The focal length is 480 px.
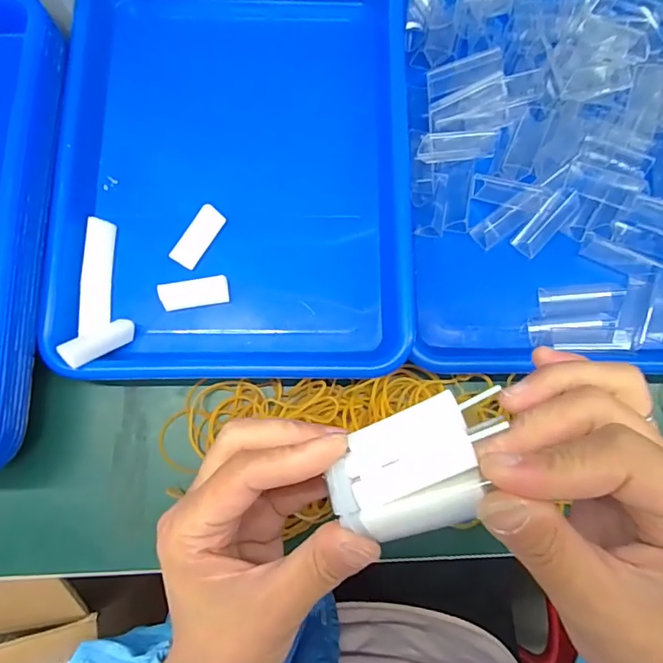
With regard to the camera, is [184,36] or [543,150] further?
[184,36]

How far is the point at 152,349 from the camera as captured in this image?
328mm

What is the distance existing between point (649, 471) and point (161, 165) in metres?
0.374

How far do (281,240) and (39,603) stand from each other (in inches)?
33.02

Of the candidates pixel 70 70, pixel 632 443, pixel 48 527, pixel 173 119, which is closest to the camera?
pixel 632 443

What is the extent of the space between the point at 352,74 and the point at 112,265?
0.807 ft

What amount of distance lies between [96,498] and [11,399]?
3.48 inches

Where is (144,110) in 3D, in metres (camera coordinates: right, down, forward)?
(-0.152, -0.180, 0.393)

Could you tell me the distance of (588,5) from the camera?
0.378 meters

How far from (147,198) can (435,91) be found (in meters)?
0.239

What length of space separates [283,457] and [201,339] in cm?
17.9

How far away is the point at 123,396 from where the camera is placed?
0.333 metres

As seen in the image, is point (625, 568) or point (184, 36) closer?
point (625, 568)

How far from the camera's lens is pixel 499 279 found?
0.355 m

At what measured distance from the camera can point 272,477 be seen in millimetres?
179

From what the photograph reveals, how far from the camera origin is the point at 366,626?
40.7 centimetres

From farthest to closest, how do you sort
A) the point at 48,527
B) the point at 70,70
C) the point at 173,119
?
the point at 173,119 → the point at 70,70 → the point at 48,527

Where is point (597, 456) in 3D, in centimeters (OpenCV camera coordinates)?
(8.0, 3.8, 14.5)

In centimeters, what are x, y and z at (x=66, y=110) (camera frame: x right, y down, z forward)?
(-19.1, -15.9, 34.6)

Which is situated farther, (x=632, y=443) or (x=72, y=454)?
(x=72, y=454)

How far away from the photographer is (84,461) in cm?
33.1

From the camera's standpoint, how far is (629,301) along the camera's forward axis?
0.349m

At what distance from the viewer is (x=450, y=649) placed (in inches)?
15.35
